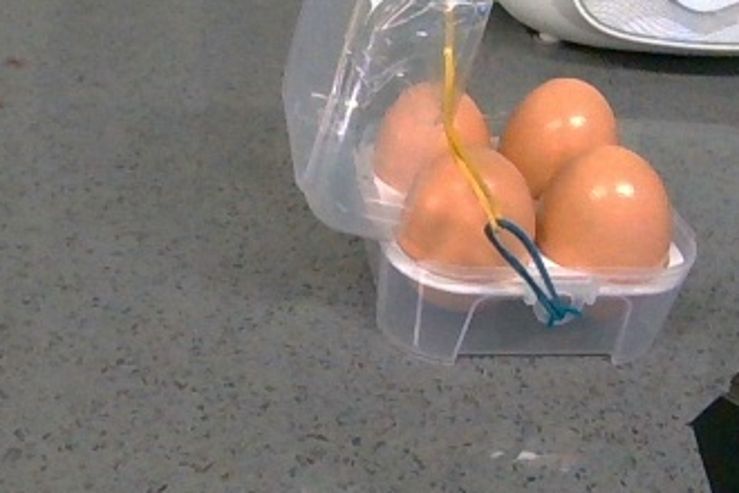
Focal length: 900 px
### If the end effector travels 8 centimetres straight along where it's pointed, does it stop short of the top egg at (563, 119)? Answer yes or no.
Yes.

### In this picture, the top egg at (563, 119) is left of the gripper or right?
Right.

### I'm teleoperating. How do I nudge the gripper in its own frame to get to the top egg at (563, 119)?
9.5 centimetres to the right / 5.2 centimetres down / 19.9 centimetres forward.

